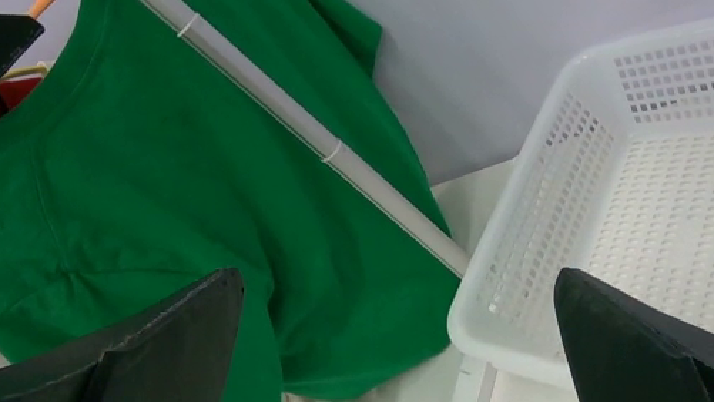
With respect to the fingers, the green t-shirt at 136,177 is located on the left.
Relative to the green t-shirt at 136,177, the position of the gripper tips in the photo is lower.
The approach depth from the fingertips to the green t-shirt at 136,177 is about 188 millimetres.
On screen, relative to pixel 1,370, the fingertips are higher.
